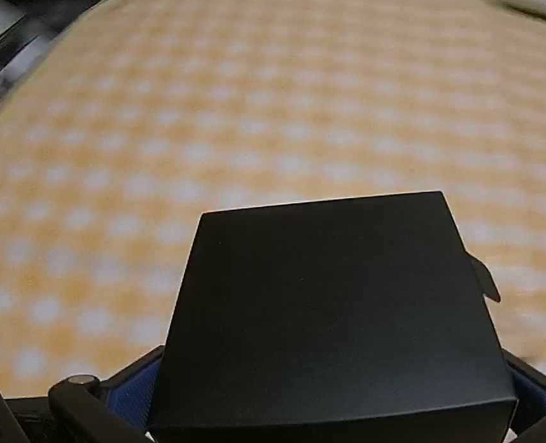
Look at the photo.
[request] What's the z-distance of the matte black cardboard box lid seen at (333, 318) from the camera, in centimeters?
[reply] 12 centimeters
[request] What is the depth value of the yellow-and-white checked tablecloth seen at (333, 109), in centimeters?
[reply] 42 centimeters
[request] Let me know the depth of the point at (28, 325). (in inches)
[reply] 12 inches
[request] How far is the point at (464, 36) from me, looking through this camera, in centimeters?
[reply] 49 centimeters
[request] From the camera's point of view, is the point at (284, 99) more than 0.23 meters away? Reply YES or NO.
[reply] YES
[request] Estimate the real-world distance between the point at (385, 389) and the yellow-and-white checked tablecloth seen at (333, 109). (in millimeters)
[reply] 353 millimeters
